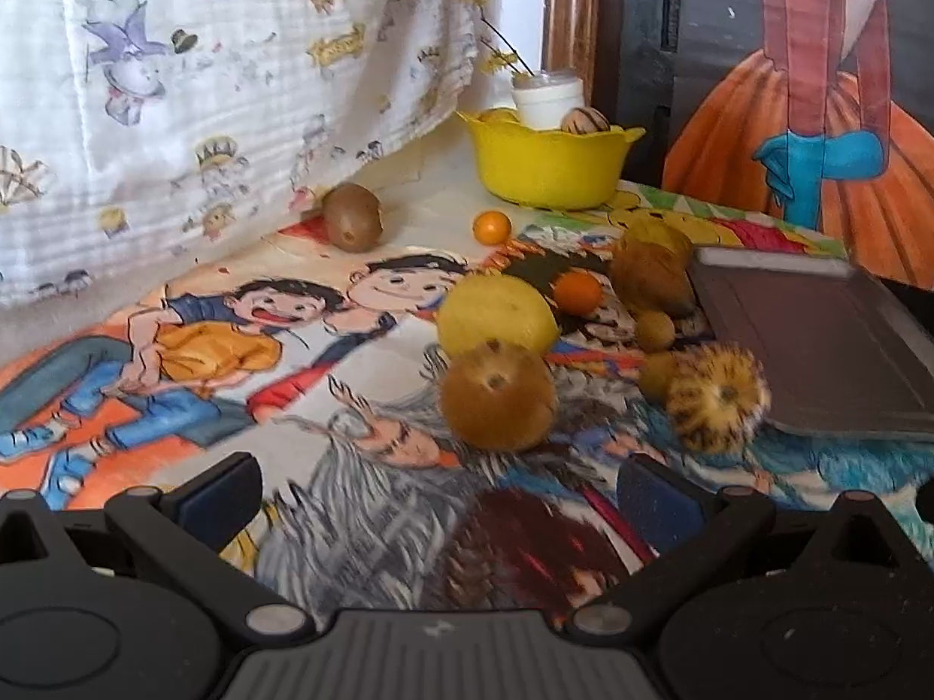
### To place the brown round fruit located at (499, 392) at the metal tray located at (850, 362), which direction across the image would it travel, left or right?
Right.

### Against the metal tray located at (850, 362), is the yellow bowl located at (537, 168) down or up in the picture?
Up.

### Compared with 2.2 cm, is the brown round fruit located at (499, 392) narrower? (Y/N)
N.

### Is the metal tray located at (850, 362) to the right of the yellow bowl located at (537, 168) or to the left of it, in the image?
Right.

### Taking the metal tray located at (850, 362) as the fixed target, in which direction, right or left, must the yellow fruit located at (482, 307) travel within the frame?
Right.

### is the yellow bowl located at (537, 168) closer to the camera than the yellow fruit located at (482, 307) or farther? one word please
Farther.

